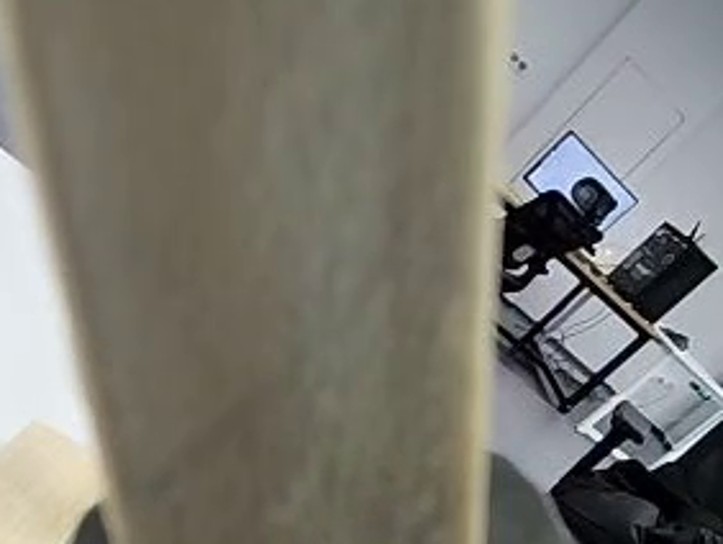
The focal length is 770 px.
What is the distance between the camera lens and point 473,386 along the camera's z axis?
52mm

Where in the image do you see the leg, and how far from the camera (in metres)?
(273, 419), 0.049 metres

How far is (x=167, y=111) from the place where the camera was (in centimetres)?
4.6

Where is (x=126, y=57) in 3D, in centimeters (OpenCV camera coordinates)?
(-1.3, -1.2, 4.5)

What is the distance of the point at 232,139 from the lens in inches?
1.83

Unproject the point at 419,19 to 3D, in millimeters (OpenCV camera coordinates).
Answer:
(3, -13, 46)

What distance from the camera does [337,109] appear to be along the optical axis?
0.047 m

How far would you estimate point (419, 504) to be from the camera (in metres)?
0.050

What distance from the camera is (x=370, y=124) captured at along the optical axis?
1.86 inches

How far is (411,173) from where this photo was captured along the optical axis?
0.048 metres

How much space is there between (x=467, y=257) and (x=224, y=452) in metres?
0.020

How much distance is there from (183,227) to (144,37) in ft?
0.033

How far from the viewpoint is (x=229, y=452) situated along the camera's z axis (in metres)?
0.049
